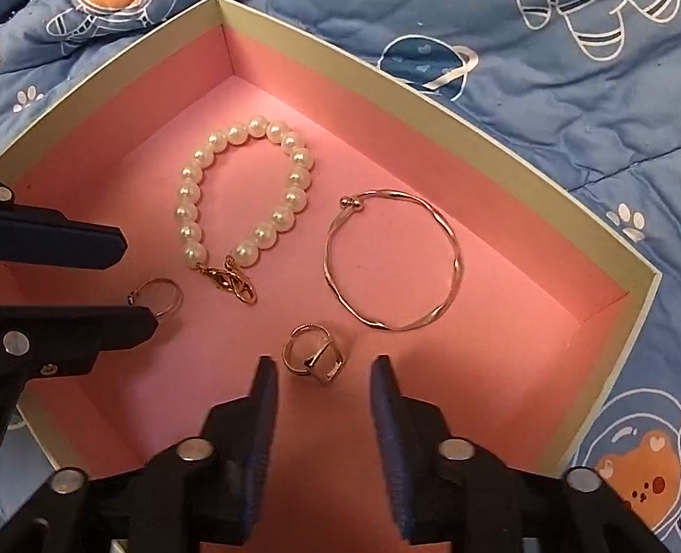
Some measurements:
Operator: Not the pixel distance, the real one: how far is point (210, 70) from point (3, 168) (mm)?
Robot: 104 mm
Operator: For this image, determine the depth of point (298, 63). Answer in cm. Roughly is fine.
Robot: 15 cm
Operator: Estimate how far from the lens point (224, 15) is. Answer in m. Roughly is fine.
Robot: 0.16 m
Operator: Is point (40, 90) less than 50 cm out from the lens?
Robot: yes
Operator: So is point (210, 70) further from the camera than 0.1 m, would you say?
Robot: yes
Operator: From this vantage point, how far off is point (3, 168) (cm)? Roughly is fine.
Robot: 12 cm
